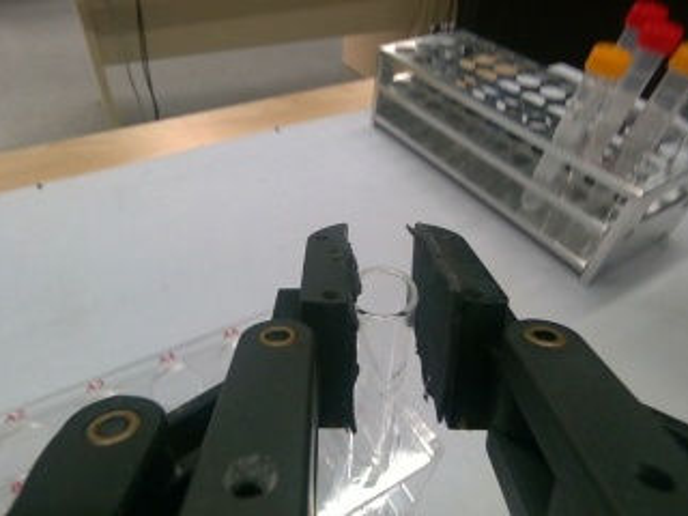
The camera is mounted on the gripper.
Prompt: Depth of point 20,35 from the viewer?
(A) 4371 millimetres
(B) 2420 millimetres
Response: B

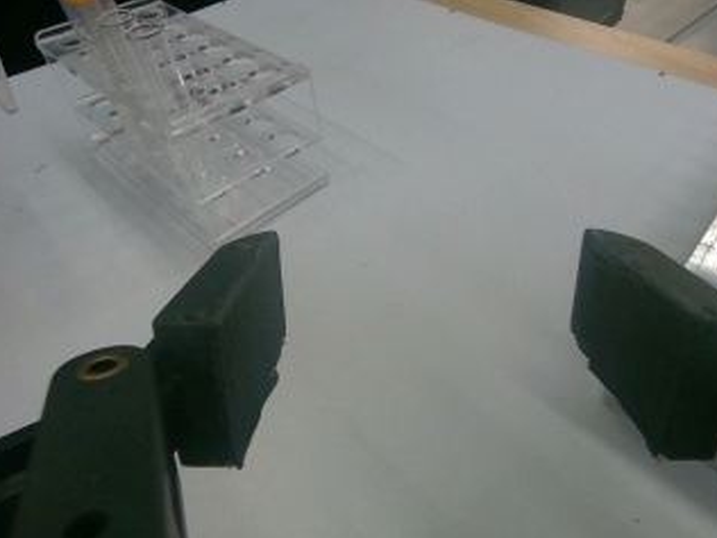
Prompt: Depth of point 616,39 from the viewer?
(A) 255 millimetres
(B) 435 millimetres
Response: B

